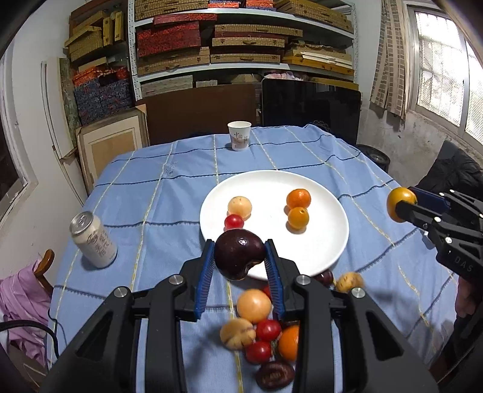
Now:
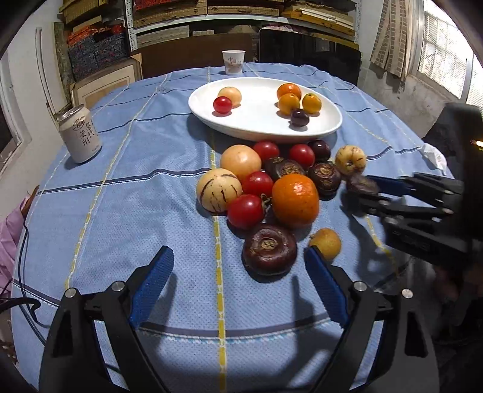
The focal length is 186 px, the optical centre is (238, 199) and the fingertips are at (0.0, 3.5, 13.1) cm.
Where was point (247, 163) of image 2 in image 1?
[260, 310]
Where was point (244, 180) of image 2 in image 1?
[258, 327]
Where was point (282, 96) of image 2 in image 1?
[292, 210]
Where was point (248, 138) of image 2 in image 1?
[260, 279]
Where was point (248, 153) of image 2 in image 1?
[260, 298]
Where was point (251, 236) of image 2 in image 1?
[263, 371]
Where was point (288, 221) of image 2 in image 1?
[289, 360]
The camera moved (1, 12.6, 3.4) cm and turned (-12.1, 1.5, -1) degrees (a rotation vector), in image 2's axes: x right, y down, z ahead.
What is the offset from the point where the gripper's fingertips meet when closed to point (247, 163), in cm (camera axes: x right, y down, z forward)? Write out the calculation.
Same point in image 1: (260, 310)
Lens distortion: too large to triangulate
Depth ≈ 18.3 cm
Right of the camera = (x - centre x) × depth / focal length = (247 - 238) × 18.3 / 186 = 0.9 cm
Down from the camera = (y - centre y) × depth / focal length = (163 - 199) × 18.3 / 186 = -3.5 cm
From the fingertips = (right, down, depth) - fingertips = (0.9, -3.5, 18.3) - (0.0, 3.5, 13.1) = (0.9, -7.0, 5.2) cm
If I closed now, would that point be between the fingertips? no
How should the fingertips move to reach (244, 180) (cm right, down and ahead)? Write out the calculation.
Same point in image 1: (258, 327)
Lens distortion: too large to triangulate
Depth ≈ 16.8 cm
Right of the camera = (x - centre x) × depth / focal length = (244 - 238) × 16.8 / 186 = 0.5 cm
Down from the camera = (y - centre y) × depth / focal length = (180 - 199) × 16.8 / 186 = -1.7 cm
From the fingertips = (right, down, depth) - fingertips = (0.5, -1.7, 16.8) - (0.0, 3.5, 13.1) = (0.5, -5.2, 3.7) cm
If I closed now, would that point be between the fingertips? no
